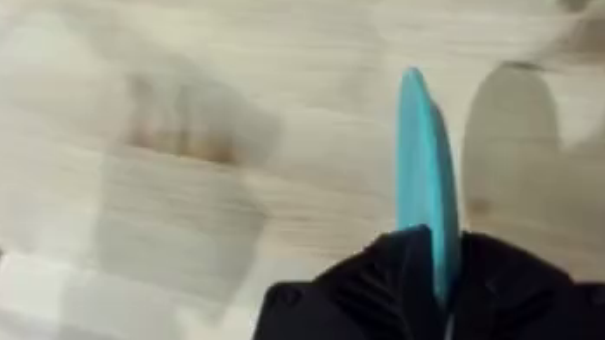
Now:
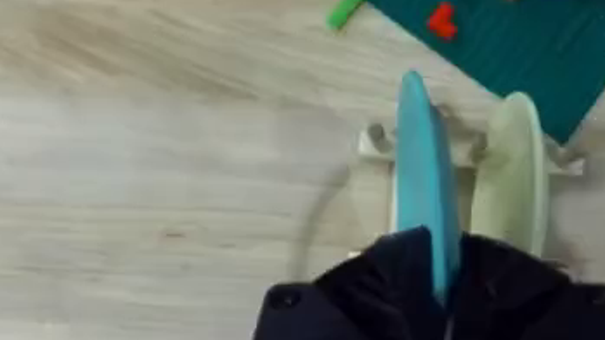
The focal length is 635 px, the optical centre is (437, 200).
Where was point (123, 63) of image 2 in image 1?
out of view
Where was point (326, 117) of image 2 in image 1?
out of view
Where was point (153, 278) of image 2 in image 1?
out of view
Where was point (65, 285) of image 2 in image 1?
out of view
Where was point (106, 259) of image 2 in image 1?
out of view
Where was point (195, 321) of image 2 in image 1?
[290, 8]
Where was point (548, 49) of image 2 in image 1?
out of view
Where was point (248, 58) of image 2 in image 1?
out of view
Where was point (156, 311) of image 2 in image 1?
out of view
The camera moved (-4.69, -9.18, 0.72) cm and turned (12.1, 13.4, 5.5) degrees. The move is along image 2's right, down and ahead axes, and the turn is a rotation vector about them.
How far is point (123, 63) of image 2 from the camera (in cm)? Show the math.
Match in image 1: out of view, so can't triangulate
Depth by eye ≈ 36.7 cm
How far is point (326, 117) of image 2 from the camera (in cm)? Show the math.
Match in image 1: out of view, so can't triangulate
Depth by eye ≈ 36.8 cm
